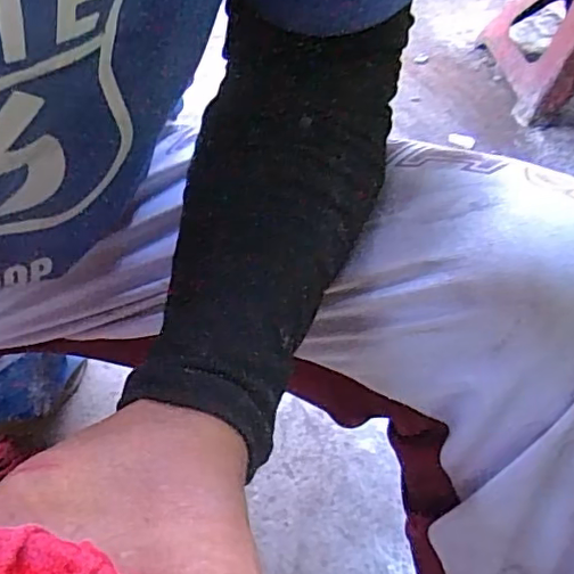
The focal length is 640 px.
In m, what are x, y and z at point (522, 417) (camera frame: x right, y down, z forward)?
(0.105, 0.060, 0.300)

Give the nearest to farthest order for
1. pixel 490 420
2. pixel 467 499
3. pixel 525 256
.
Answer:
pixel 525 256, pixel 490 420, pixel 467 499

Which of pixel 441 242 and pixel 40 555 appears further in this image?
pixel 441 242

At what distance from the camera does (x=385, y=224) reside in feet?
0.985

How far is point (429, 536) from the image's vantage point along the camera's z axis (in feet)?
1.196

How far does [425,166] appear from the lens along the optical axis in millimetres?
320

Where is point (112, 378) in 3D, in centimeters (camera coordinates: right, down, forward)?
(-19.5, 10.3, 69.1)

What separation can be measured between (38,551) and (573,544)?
1.036ft

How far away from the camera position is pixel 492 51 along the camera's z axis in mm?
1178

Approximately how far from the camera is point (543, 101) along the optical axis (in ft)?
3.524

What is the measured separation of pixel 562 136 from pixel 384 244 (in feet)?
2.994

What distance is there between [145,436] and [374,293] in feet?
0.477

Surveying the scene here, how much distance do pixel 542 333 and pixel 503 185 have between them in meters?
0.068

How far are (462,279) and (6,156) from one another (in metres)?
0.188

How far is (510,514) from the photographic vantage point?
13.39 inches

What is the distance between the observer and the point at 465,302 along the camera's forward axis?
28.1 centimetres

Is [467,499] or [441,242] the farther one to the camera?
[467,499]

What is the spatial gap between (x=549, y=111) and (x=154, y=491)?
1.059 meters

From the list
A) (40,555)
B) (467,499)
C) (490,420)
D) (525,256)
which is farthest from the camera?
(467,499)

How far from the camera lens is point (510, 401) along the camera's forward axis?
0.297 meters

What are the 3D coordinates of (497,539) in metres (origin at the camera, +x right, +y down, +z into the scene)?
(0.112, 0.137, 0.352)

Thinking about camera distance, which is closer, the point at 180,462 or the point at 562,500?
the point at 180,462

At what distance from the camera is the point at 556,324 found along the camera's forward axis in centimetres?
27.2
